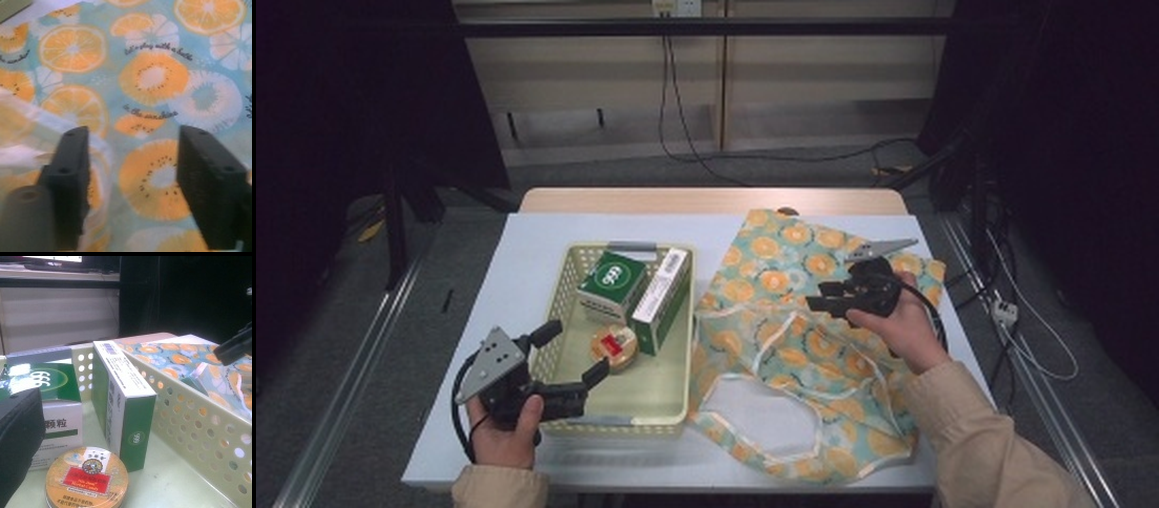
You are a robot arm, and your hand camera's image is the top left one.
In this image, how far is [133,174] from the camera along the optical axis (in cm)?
15.8

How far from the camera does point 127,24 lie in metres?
0.223

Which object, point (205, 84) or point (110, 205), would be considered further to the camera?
point (205, 84)

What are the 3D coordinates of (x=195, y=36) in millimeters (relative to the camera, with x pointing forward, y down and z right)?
(209, -65, 50)

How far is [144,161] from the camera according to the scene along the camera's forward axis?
162 millimetres

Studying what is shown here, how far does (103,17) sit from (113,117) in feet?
0.318

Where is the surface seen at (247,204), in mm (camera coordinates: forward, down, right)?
(69, 19, 29)

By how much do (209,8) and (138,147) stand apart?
130mm

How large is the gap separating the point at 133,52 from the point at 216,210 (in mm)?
155

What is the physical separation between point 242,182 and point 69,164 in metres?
0.046

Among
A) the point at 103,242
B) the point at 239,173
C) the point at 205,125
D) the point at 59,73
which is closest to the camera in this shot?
the point at 239,173

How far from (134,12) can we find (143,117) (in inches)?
3.94

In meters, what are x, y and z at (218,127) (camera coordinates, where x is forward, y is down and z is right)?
(0.169, 0.001, 0.054)

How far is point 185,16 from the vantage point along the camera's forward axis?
221 millimetres

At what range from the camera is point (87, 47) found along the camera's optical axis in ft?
0.703

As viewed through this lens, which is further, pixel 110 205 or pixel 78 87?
pixel 78 87

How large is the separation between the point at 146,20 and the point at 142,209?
0.485ft

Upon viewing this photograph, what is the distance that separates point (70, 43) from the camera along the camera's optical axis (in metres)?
0.217

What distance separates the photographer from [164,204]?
5.87 inches

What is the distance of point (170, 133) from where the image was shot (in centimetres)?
17.1

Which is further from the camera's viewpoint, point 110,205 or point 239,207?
point 110,205

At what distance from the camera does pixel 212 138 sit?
0.091 metres

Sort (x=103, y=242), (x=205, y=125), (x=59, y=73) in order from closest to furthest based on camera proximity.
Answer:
(x=103, y=242) → (x=205, y=125) → (x=59, y=73)
